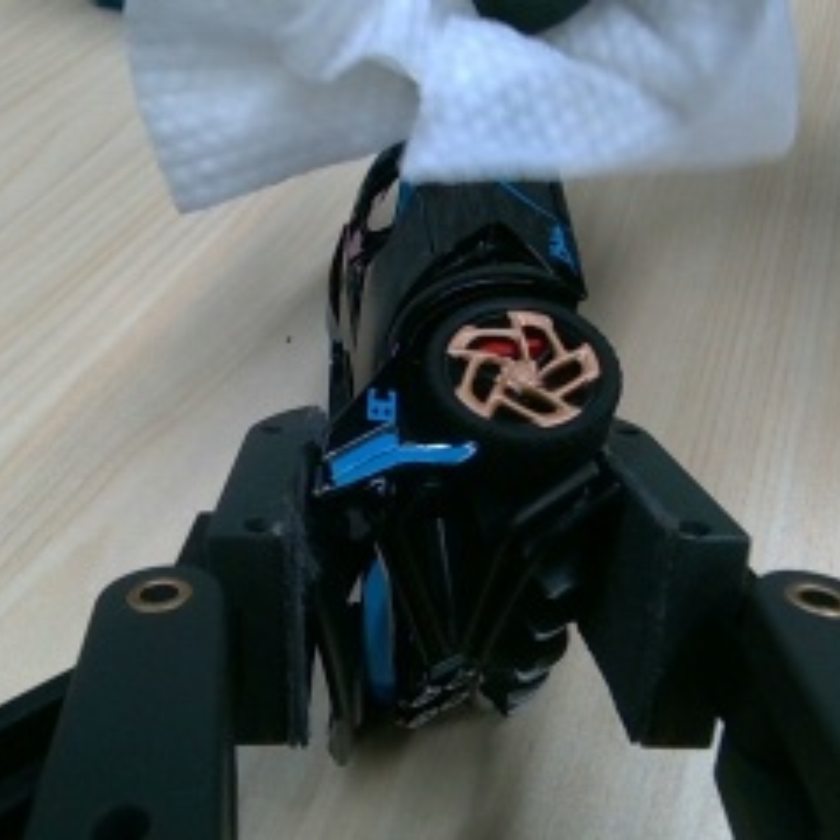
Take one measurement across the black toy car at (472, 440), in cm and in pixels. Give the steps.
Real size ≈ 3.0 cm
Edges: (330, 431), (599, 449)
Apparent size = sqrt((599 - 330)^2 + (449 - 431)^2) = 270 px
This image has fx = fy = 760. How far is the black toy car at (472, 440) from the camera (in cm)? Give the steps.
Depth = focal length * real size / apparent size = 760 * 3.0 / 270 = 8.4 cm
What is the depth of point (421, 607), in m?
0.084
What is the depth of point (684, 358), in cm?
17.1
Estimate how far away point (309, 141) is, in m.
0.126
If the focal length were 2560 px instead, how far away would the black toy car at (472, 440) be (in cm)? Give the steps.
Depth = focal length * real size / apparent size = 2560 * 3.0 / 270 = 28.4 cm
